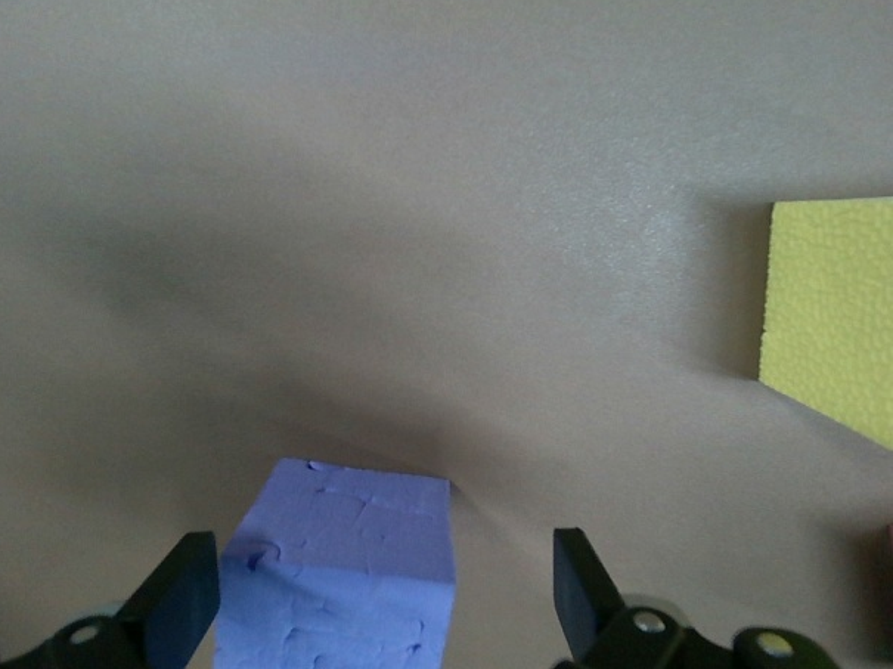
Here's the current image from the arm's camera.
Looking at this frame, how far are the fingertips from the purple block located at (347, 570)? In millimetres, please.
19 millimetres
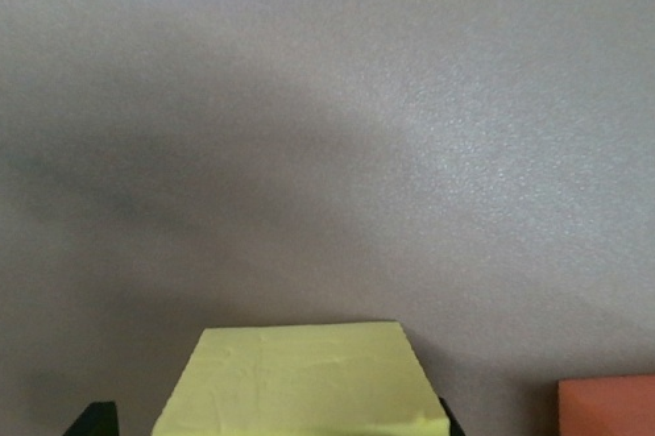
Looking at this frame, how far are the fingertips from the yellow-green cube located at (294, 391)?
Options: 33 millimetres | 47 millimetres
47 millimetres
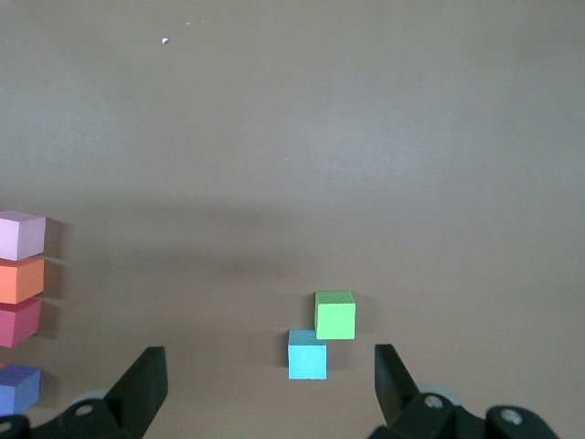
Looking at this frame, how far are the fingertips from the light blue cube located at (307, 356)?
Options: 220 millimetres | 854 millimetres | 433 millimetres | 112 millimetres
433 millimetres
